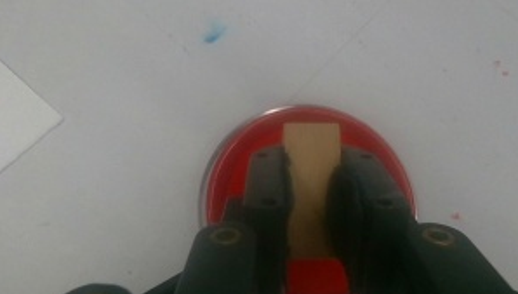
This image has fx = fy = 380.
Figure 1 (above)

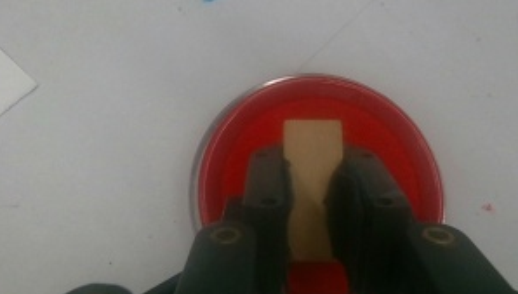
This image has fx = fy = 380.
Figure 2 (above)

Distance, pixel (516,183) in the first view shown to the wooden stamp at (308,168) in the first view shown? ~118 mm
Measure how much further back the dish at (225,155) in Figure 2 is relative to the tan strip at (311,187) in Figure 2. ~22 mm
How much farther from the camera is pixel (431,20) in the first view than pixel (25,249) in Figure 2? 68 mm
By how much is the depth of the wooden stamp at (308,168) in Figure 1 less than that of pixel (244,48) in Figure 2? 47 mm
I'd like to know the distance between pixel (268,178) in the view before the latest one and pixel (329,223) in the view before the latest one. ~21 mm
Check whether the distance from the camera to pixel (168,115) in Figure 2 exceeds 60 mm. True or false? True
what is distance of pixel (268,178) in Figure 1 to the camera ~86 mm
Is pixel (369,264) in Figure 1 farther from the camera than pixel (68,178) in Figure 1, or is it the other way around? Pixel (68,178) in Figure 1
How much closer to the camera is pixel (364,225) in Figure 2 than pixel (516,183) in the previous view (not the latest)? 82 mm
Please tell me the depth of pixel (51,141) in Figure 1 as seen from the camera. ~150 mm
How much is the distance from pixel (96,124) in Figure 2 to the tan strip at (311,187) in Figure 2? ~80 mm
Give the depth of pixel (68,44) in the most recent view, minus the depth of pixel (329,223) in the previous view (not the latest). 46 mm
